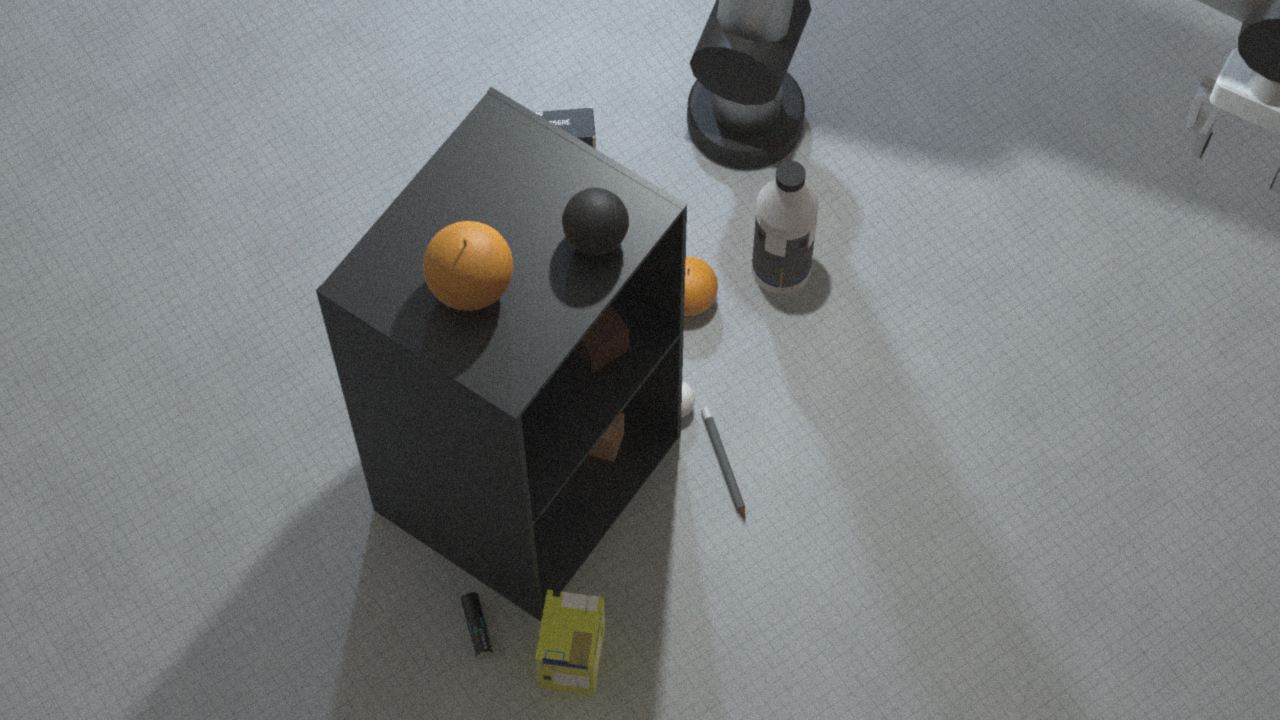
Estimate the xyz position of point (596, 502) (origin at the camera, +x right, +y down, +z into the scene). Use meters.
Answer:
(-0.045, 0.146, 2.445)

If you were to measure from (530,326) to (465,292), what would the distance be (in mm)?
72

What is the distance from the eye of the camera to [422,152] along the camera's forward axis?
264.1cm

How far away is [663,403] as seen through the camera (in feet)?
7.964

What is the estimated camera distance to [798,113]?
2.620 meters

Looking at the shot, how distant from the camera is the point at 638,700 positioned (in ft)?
7.730

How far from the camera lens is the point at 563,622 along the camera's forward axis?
90.58 inches

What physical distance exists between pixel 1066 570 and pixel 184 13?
117.0cm

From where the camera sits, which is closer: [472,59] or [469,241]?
[469,241]

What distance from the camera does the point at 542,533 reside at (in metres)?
2.429

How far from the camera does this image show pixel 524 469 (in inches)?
81.37

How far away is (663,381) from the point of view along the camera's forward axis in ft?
7.816

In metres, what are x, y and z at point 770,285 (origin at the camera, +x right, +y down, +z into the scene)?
(0.139, -0.079, 2.547)

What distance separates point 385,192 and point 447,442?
1.850ft

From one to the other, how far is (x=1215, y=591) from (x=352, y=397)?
0.892 m

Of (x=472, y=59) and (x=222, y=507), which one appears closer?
(x=222, y=507)
